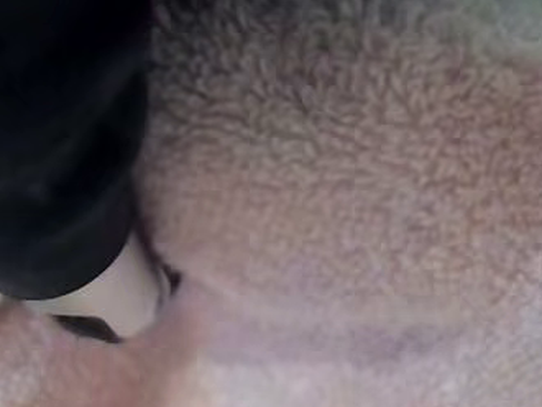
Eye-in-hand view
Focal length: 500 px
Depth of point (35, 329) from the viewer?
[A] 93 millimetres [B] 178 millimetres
A
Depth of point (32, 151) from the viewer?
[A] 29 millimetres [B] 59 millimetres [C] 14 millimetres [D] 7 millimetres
B
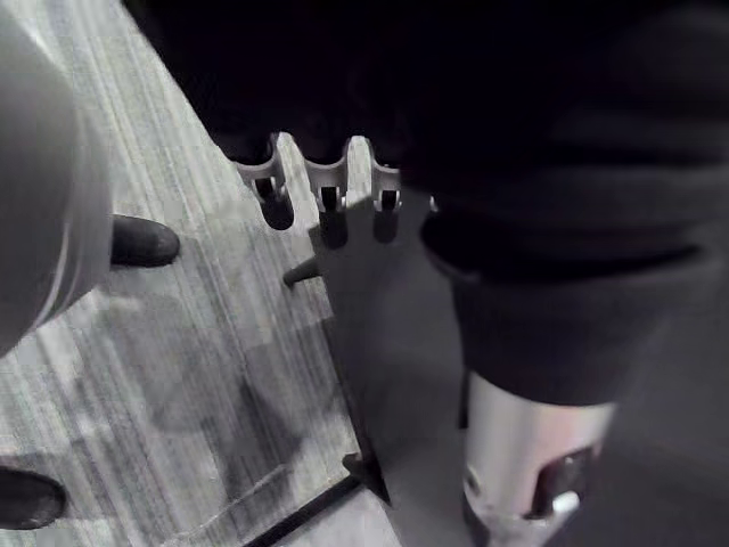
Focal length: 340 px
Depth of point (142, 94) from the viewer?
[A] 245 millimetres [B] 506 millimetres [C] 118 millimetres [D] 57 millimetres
B
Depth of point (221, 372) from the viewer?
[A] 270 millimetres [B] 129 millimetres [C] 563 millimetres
C
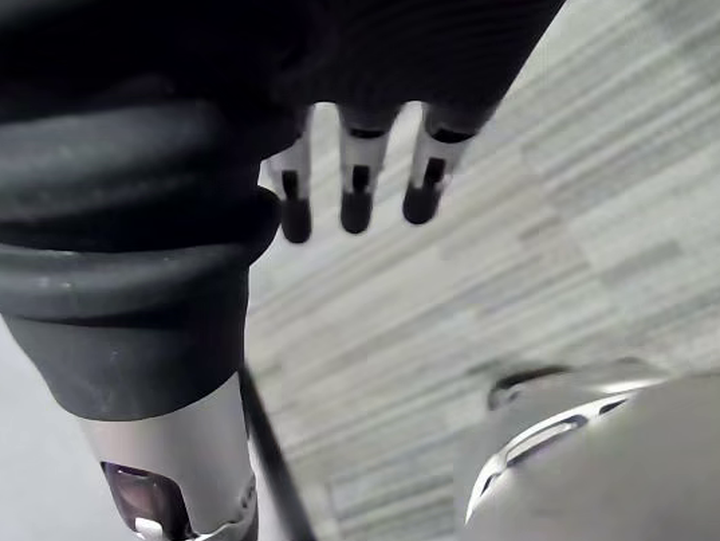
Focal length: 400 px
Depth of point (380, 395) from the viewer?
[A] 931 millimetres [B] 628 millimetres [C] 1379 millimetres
B
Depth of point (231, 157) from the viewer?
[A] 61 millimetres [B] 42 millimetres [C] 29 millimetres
B
